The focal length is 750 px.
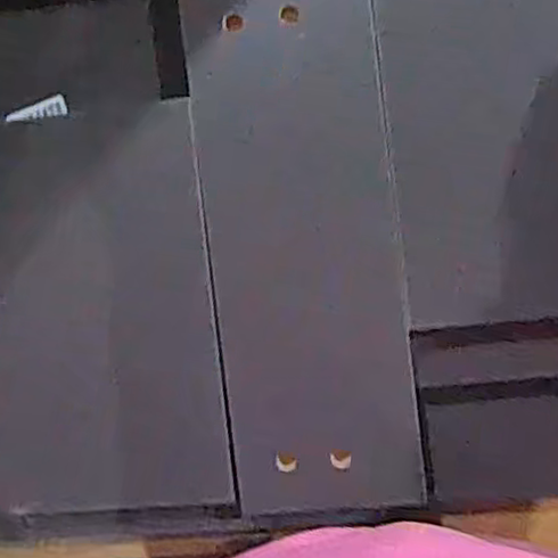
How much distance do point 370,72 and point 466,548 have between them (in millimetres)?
266

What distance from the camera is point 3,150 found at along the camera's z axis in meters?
0.463

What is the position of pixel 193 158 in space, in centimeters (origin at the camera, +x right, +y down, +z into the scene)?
(-5.2, -7.3, 44.4)

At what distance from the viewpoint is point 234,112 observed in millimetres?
439

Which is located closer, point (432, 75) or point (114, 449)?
point (432, 75)

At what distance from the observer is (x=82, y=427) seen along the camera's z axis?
0.475m

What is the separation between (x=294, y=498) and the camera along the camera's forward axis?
1.541 ft

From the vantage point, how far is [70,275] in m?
0.457

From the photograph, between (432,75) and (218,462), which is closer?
(432,75)

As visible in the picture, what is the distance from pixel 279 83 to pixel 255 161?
48 millimetres

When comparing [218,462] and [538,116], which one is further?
[218,462]

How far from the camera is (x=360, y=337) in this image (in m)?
0.458

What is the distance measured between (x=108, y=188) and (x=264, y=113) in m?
0.107

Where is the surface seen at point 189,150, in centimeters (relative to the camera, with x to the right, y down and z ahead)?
(-5.4, -7.8, 44.4)

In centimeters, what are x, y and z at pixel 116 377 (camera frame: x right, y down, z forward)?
(-10.1, 6.0, 46.9)

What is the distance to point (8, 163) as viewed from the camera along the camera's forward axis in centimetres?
46.2

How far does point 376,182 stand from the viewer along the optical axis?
44.2 cm

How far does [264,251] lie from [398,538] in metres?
0.206

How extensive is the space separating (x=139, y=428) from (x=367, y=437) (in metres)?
0.141

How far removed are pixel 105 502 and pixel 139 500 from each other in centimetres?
2.2

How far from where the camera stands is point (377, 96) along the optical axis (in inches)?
17.01
